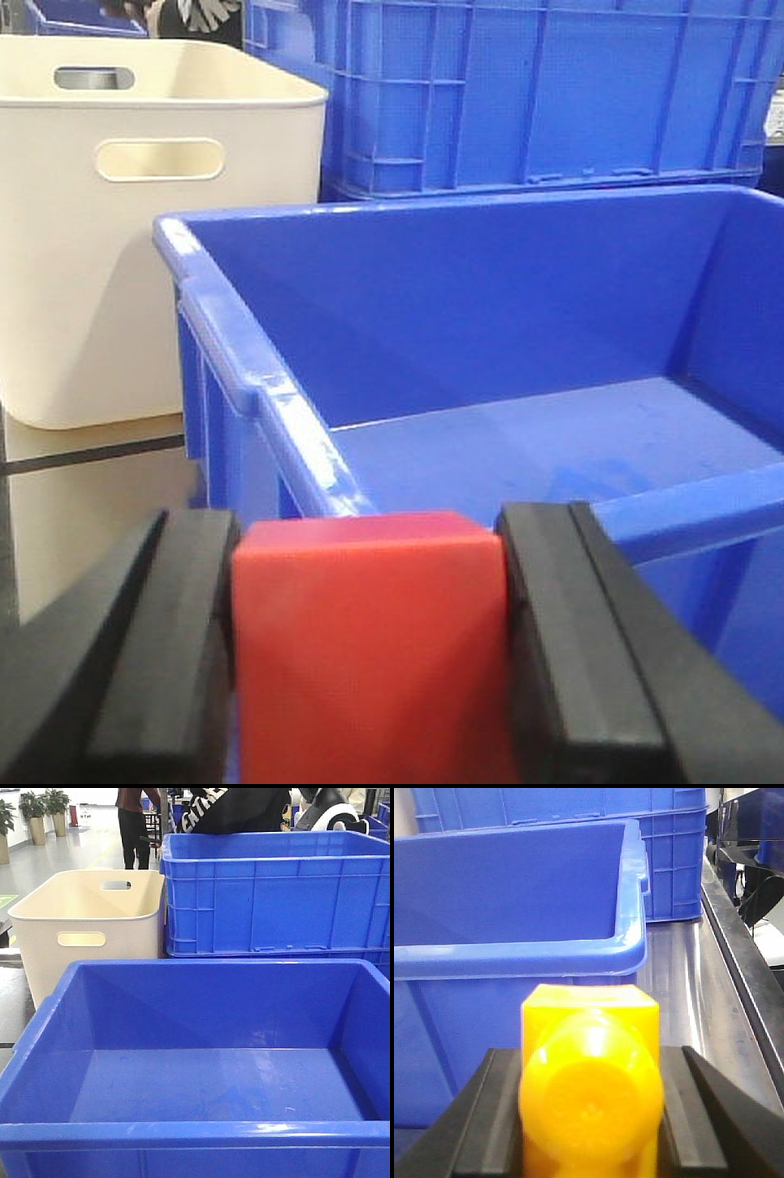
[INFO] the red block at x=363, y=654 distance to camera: 0.095 meters
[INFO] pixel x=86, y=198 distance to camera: 0.486 meters
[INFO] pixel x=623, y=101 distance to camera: 0.648 meters
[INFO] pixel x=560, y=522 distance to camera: 0.103 meters
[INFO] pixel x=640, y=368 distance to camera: 0.696 meters
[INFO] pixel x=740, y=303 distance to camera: 0.654 meters
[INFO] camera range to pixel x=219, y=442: 0.435 meters
